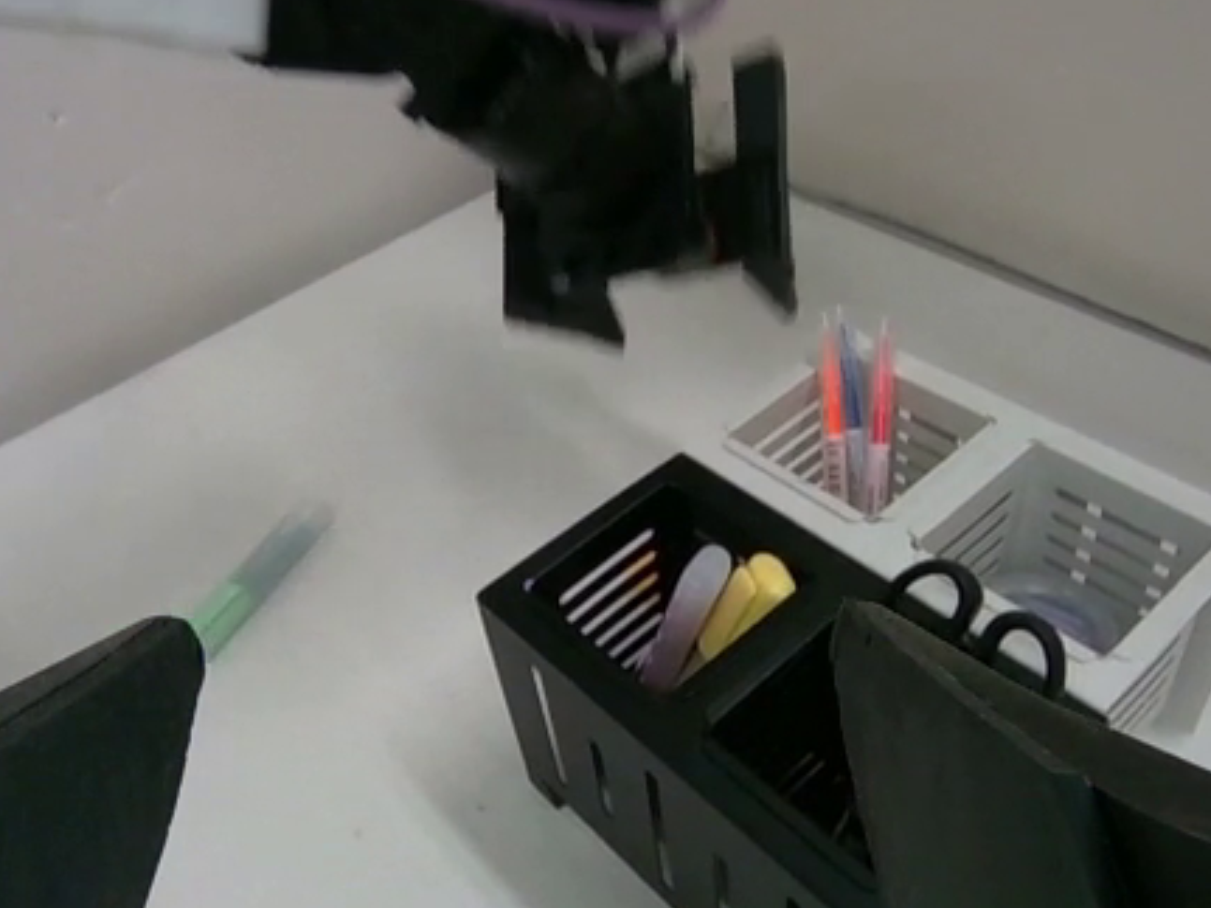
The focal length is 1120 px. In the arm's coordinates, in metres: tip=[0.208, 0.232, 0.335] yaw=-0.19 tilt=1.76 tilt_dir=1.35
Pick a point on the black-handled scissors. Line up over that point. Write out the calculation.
Black-handled scissors: at (970, 597)
Spot straight below the gripper: below the image
Offset right in the image ≈ 0.116 m
Offset up in the image ≈ 0.143 m
Image right, in the arm's axes = (cos(yaw), sin(yaw)) = (cos(-0.19), sin(-0.19)) = (0.982, -0.189)
Image up, in the arm's axes = (-sin(yaw), cos(yaw)) = (0.189, 0.982)
Move = offset right × image right + offset up × image up = 0.116 × (0.982, -0.189) + 0.143 × (0.189, 0.982) = (0.141, 0.119) m
New position = tip + move = (0.208, 0.232) + (0.141, 0.119) = (0.349, 0.351) m
Length of the move = √(0.141² + 0.119²) = 0.185 m
Lined up before the move (within 0.02 m)? 0.185 ≥ 0.02, so no
